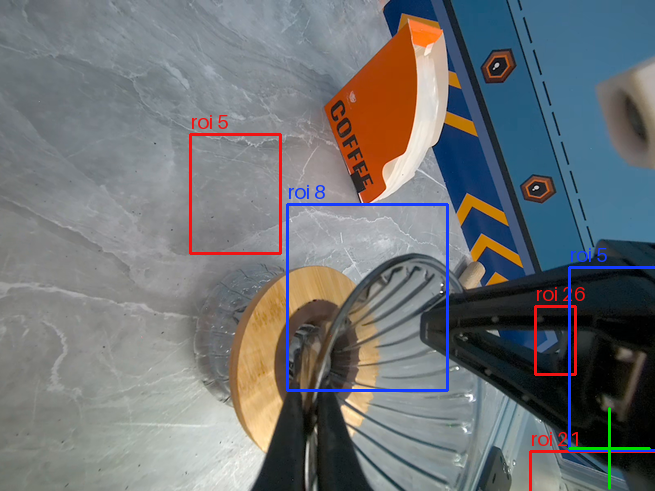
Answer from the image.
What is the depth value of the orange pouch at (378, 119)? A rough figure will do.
roughly 29 cm

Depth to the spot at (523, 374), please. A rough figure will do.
roughly 13 cm

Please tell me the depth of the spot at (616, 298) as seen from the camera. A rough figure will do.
roughly 11 cm

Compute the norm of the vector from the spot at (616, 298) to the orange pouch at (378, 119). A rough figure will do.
roughly 24 cm

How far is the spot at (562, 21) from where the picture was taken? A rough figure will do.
roughly 39 cm

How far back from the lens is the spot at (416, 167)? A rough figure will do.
roughly 32 cm

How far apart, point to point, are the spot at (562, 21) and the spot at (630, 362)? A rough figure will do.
roughly 48 cm

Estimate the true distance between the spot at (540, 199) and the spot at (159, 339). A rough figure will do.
roughly 58 cm

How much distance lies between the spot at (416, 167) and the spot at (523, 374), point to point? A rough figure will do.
roughly 24 cm

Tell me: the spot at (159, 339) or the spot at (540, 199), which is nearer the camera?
the spot at (159, 339)

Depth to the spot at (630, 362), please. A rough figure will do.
roughly 11 cm

